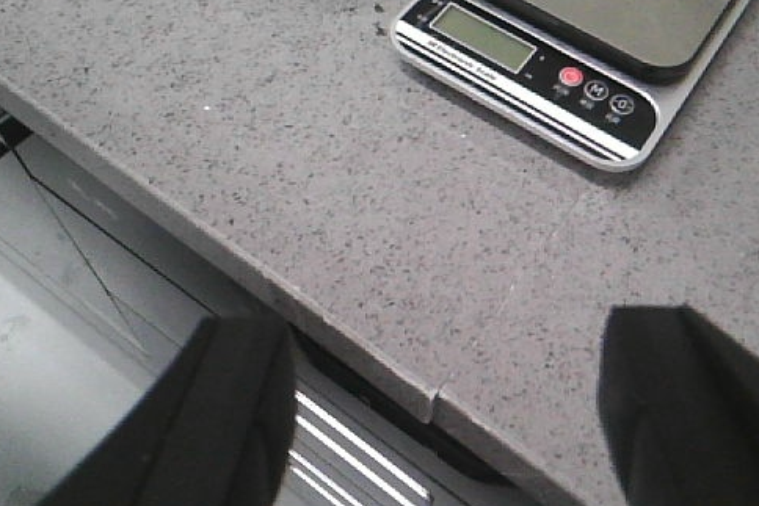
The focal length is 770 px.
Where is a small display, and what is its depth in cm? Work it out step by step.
Pixel: (499, 46)
Edges: (439, 14), (527, 61)
Size in pixels = √((527 - 439)² + (61 - 14)²) = 100 px
Physical size ≈ 5.3 cm
Distance from the camera = focal length × physical size / size in pixels = 770 × 5.3 / 100 = 40.8 cm
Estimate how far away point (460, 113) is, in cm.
39.8
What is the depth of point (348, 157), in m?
0.377
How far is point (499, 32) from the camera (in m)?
0.402
